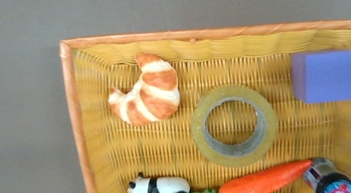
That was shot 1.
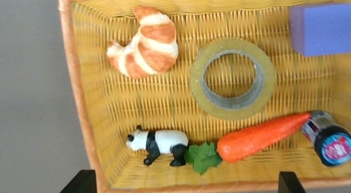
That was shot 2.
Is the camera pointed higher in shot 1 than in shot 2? yes
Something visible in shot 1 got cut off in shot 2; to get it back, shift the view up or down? up
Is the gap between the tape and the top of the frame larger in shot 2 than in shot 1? no
